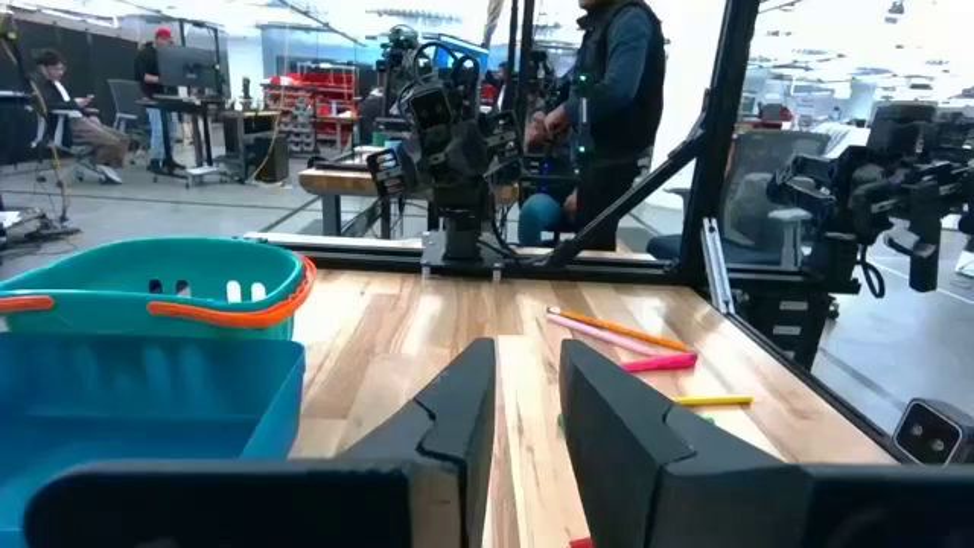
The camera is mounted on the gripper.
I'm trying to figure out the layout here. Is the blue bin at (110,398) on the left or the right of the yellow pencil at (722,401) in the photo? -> left
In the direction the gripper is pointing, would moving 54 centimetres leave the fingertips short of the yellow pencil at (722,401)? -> no
